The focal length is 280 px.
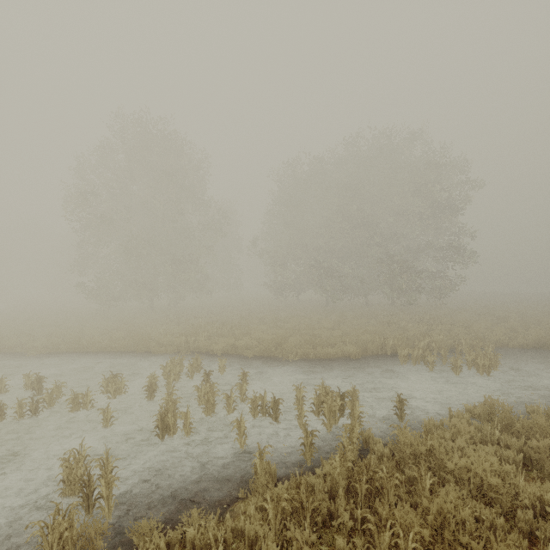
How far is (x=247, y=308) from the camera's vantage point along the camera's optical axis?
30.5m

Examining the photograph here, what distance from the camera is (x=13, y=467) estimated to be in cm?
588

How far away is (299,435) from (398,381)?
16.6 ft

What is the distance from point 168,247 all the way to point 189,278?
3815 millimetres

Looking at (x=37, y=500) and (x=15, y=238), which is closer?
(x=37, y=500)

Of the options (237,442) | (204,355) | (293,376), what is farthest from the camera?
(204,355)

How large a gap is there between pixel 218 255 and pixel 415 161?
2651 cm

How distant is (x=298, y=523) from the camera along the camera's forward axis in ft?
12.9

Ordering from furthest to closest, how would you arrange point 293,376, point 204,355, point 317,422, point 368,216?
point 368,216 > point 204,355 > point 293,376 > point 317,422

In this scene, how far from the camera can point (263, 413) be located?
7453 millimetres

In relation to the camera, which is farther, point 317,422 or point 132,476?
point 317,422

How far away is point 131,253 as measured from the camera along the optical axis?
24250mm

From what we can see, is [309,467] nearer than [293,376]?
Yes

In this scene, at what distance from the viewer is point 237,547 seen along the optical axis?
3.82 metres

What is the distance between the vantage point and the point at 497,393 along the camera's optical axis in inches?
348

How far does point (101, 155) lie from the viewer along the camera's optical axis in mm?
24844

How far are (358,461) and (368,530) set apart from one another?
117cm

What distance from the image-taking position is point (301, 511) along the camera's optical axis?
384 centimetres

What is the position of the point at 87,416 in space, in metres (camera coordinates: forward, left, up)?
(8.06, 5.51, -4.14)

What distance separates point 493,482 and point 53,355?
57.5ft

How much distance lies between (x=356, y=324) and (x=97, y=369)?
51.1ft
